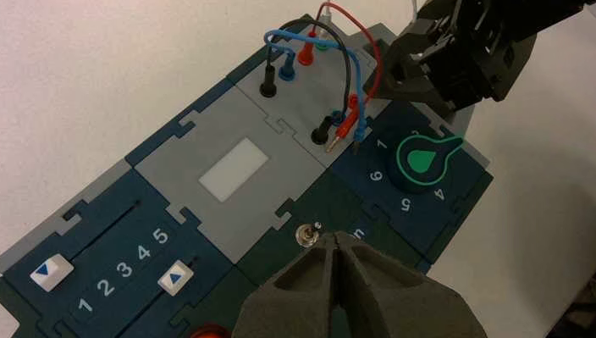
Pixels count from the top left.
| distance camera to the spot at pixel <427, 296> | 8.1 centimeters. |
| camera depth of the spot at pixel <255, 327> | 7.2 centimeters. |
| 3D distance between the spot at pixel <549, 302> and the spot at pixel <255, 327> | 41.6 centimeters. |
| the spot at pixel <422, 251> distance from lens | 27.5 centimeters. |
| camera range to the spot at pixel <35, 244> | 23.6 centimeters. |
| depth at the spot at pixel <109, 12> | 40.0 centimeters. |
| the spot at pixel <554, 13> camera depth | 19.5 centimeters. |
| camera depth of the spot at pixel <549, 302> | 36.7 centimeters. |
